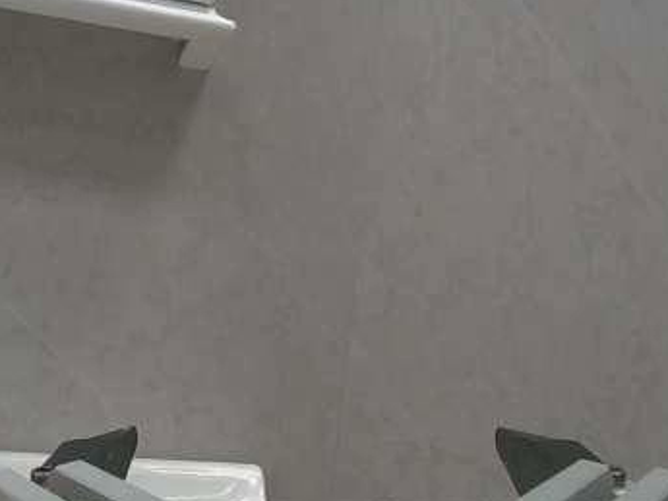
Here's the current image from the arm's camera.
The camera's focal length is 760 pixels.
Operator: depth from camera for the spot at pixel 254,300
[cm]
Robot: 71.7 cm
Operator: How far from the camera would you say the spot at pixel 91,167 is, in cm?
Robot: 67.0 cm
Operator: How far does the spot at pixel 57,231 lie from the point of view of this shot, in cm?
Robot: 66.0 cm
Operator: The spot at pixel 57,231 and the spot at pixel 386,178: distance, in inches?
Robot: 12.5 in
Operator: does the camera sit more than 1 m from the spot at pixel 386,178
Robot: no
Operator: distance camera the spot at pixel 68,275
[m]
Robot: 0.663 m
